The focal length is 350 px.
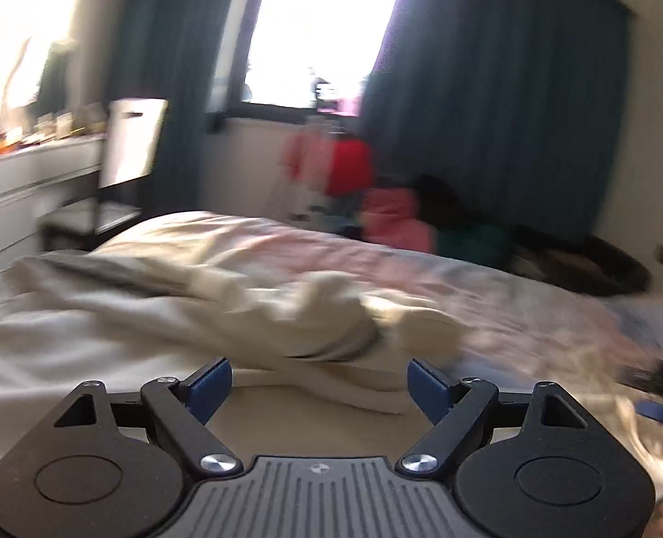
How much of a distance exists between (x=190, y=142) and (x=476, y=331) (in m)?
1.742

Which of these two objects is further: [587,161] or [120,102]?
[587,161]

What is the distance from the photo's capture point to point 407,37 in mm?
1403

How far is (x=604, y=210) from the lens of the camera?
59.35 inches

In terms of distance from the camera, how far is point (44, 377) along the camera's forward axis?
0.255 metres

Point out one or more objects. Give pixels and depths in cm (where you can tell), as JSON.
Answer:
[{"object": "dark curtains", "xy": [493, 111], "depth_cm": 147.1}, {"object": "white garment", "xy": [207, 328]}, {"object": "bedsheet", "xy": [525, 301], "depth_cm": 75.6}]

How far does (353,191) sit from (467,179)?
60.6cm

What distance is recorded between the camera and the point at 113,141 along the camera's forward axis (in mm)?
1087

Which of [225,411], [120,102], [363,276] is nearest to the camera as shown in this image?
[225,411]

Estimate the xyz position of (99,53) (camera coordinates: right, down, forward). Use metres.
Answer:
(-1.391, -1.333, 1.430)

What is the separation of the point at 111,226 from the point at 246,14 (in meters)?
1.391

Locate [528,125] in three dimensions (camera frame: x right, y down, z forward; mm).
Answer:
(1012, -745, 1454)

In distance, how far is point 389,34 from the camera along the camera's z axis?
1.411m

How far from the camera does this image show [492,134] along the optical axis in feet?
4.962

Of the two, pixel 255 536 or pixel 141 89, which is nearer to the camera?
pixel 255 536

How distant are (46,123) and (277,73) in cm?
126.8

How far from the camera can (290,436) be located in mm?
303

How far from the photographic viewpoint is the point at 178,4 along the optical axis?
1.412 meters
